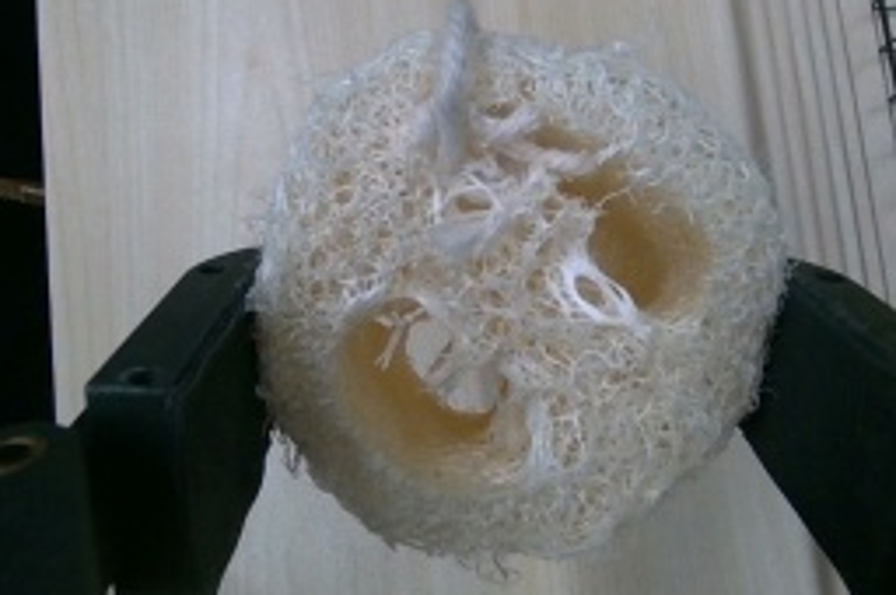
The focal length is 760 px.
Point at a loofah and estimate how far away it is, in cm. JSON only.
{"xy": [519, 285], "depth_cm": 7.1}
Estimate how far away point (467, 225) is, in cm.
7.0
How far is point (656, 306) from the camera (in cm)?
7.4
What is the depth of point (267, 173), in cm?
22.3
